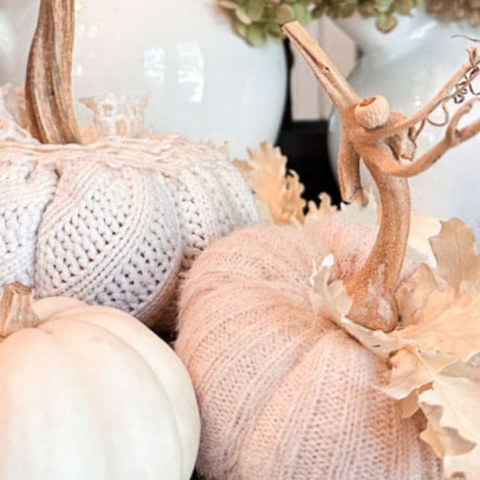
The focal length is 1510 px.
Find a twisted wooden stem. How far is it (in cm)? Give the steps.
Position in the image: (385, 174)
Edges: (298, 24), (385, 330)
Apparent size = √((385 − 298)² + (330 − 24)²) = 318 px
True size ≈ 8.3 cm
Distance = focal length × true size ÷ apparent size = 1510 × 8.3 ÷ 318 = 39.4 cm
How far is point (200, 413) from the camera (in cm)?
41.3
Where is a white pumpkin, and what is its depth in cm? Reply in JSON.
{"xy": [6, 444], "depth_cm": 36.3}
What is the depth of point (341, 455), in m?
0.38
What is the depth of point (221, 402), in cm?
40.6
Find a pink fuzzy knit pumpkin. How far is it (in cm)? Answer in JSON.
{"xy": [304, 400], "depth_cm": 38.9}
